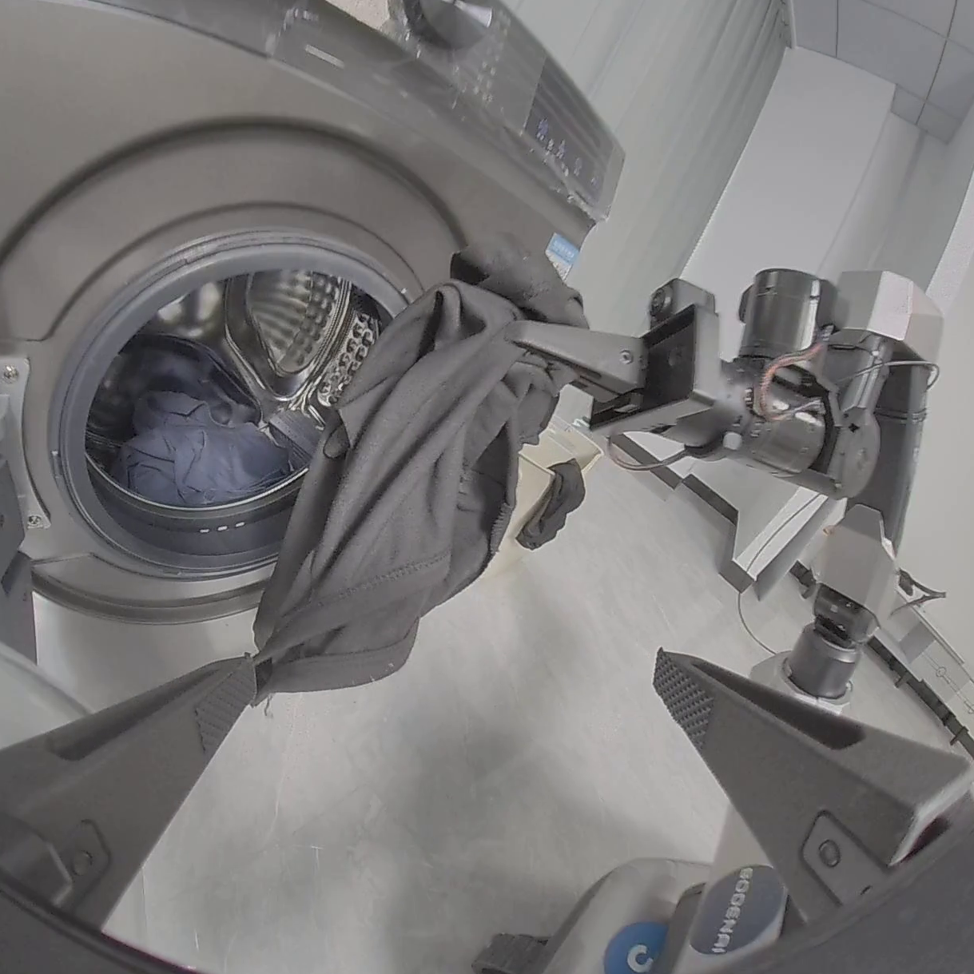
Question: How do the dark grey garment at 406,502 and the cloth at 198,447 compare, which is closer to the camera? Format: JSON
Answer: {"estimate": "dark grey garment"}

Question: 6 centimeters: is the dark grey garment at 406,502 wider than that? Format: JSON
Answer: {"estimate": true}

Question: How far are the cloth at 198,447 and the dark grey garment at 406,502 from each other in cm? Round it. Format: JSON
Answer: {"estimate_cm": 37}

